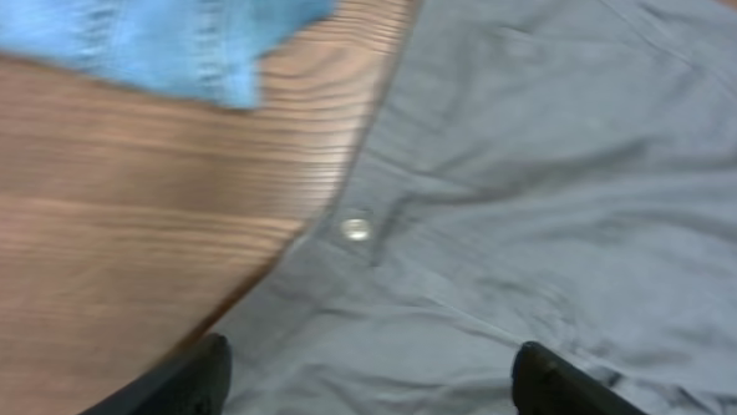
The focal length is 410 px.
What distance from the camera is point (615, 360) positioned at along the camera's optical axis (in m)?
0.326

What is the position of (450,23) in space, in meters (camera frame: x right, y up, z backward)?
(0.059, 0.133, -0.291)

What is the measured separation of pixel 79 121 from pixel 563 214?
34.7 centimetres

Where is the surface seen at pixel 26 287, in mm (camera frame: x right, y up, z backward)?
(-222, -52, -263)

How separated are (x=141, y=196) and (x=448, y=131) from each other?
0.216m

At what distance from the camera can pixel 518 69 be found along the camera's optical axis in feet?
0.983

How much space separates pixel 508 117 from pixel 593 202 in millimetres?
97

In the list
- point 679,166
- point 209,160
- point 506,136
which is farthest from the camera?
point 679,166

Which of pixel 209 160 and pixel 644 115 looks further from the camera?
pixel 644 115

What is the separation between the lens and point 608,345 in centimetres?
32.4

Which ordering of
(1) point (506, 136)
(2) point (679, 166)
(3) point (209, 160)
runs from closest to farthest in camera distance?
(3) point (209, 160)
(1) point (506, 136)
(2) point (679, 166)

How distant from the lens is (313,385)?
29.2 cm

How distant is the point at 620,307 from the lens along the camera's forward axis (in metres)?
0.324

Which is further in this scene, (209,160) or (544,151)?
(544,151)

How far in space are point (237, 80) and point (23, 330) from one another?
216 millimetres

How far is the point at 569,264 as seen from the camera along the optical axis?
12.40 inches

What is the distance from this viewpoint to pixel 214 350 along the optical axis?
8.7 centimetres

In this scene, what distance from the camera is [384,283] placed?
0.295m

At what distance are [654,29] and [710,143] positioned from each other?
0.106 m

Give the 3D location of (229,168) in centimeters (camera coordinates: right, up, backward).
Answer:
(-9.4, 2.6, -27.5)

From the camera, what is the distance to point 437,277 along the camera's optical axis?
300mm
